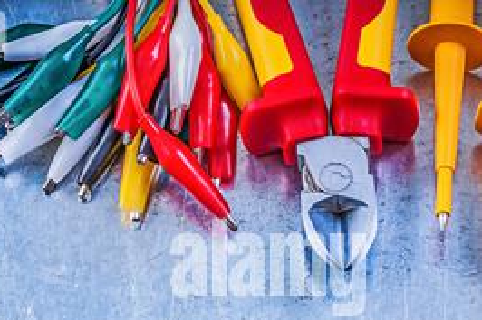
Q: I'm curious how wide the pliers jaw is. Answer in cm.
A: 2.3 cm
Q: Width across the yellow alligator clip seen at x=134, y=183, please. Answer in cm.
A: 1.0 cm
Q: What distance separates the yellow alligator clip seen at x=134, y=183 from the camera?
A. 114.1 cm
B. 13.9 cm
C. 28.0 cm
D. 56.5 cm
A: D.
